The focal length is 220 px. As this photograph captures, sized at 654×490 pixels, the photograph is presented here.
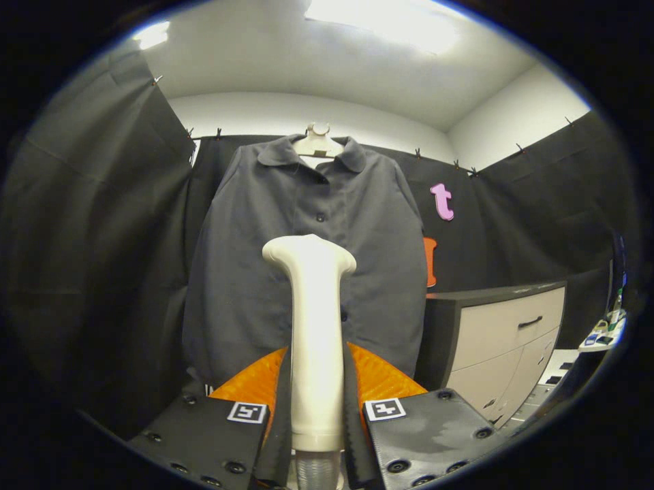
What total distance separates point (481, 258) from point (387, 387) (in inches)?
64.59

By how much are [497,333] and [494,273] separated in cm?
125.2

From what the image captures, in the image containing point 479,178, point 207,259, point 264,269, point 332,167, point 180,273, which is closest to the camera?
point 207,259

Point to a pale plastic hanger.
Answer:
(319, 141)

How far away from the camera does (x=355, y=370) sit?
0.331 ft

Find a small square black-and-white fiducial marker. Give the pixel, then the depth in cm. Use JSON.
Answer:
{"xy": [246, 412], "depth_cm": 5.7}

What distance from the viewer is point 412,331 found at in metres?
0.366

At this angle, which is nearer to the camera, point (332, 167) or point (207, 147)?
point (332, 167)

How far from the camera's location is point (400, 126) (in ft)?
7.221

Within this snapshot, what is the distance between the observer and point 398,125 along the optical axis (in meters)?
2.195

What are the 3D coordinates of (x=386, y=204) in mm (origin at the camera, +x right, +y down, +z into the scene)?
(133, -104, 479)

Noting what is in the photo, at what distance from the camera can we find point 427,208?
1.306 meters

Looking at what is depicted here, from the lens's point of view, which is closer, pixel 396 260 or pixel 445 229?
pixel 396 260

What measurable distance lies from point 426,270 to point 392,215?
0.504 ft

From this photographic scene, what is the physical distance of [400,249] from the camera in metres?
0.433

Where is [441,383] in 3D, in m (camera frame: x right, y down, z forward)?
(0.225, 0.300, 0.306)

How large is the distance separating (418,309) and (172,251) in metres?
1.086

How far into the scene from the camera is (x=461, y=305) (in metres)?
0.345

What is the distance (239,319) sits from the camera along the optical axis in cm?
31.9
